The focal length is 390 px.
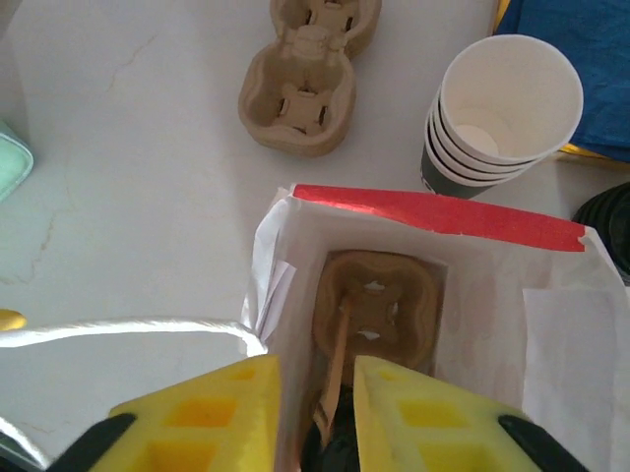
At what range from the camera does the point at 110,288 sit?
16.74 inches

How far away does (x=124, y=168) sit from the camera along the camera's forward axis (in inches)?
17.69

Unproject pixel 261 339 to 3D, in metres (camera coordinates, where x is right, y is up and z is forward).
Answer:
(-0.019, -0.038, 0.140)

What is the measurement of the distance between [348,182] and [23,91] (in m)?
0.431

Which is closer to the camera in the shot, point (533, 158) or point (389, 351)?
point (533, 158)

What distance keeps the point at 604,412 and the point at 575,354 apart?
0.021 m

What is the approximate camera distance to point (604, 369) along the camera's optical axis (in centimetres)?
13.4

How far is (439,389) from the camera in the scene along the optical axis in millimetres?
73

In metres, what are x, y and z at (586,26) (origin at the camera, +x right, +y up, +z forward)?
(0.245, 0.189, 0.344)

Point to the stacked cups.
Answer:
(502, 118)

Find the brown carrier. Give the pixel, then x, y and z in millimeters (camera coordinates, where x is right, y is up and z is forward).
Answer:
[379, 305], at (66, -69, 385)

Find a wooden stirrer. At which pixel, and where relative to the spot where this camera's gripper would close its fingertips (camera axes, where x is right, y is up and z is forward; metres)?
[337, 359], offset (0.020, -0.076, 0.248)

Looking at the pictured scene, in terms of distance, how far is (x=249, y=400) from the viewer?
0.227 ft

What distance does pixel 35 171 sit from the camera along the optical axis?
0.463 metres

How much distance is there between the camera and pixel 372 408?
0.234 feet

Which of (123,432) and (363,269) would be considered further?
(363,269)

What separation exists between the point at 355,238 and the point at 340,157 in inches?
5.59

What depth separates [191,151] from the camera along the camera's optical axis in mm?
443

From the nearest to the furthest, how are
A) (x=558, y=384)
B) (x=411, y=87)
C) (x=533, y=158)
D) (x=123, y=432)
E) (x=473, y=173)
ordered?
(x=123, y=432) < (x=558, y=384) < (x=533, y=158) < (x=473, y=173) < (x=411, y=87)

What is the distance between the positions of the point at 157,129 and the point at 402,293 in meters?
0.335
